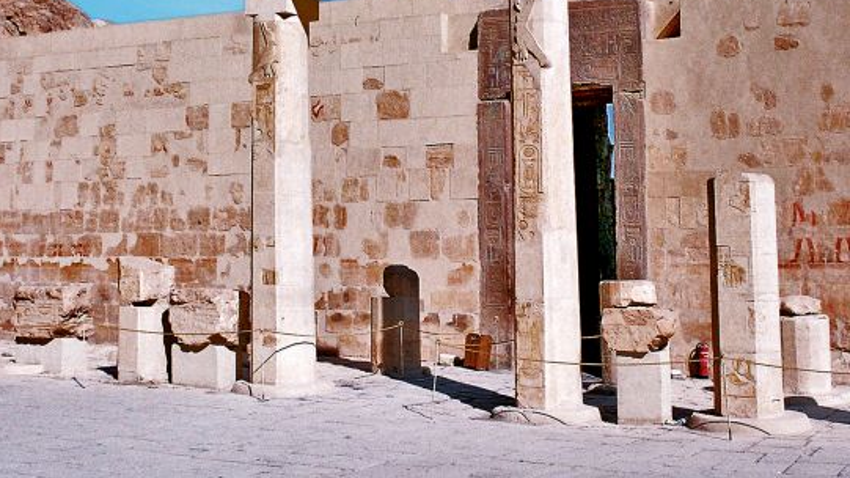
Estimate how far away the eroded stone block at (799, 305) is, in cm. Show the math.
Edges: (780, 306), (821, 305)
Physical size ≈ 34.4 cm
Size in the image = √((821 − 780)² + (306 − 305)²) = 41 px
Focal length ≈ 1230 px
Depth = focal length × physical size ÷ size in the image = 1230 × 34.4 ÷ 41 = 1032.0 cm
